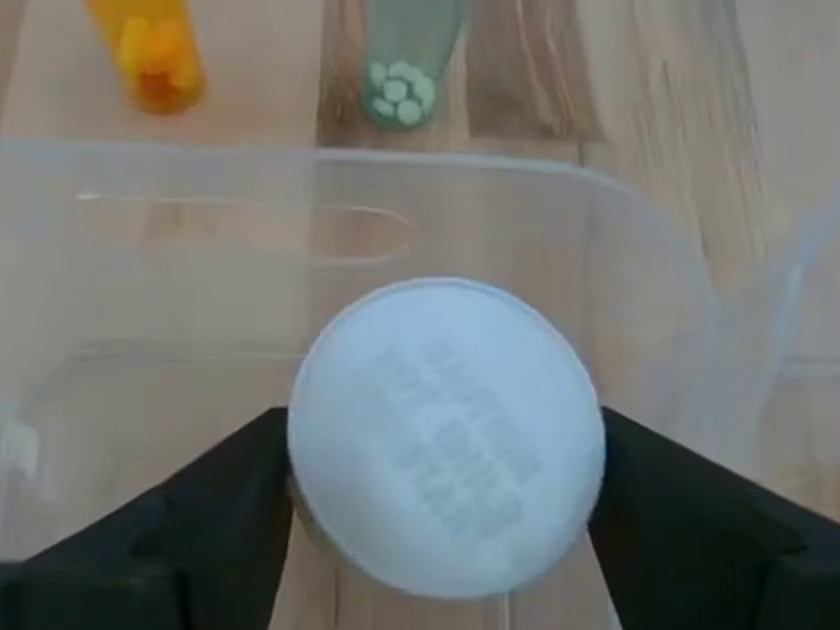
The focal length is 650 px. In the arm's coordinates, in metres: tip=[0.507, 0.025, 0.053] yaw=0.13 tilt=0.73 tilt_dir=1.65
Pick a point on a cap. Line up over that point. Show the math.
Cap: pixel (443, 439)
Going straight down, the gripper lands at: (417, 425)
Gap right in the picture: about 0.000 m
Gap up in the picture: about -0.007 m
Picture right, in the arm's axes = (cos(yaw), sin(yaw)) = (cos(0.13), sin(0.13)) = (0.992, 0.130)
Picture up, in the arm's axes = (-sin(yaw), cos(yaw)) = (-0.130, 0.992)
Move = gap right * picture right + gap up * picture up = 0.000 * (0.992, 0.130) + (-0.007) * (-0.130, 0.992) = (0.001, -0.007) m
Target = tip + move = (0.507, 0.025) + (0.001, -0.007) = (0.508, 0.018) m
Length of the move = sqrt(0.001^2 + (-0.007)^2) = 0.007 m
Lined up before the move (within 0.02 m)? 0.007 < 0.02, so yes
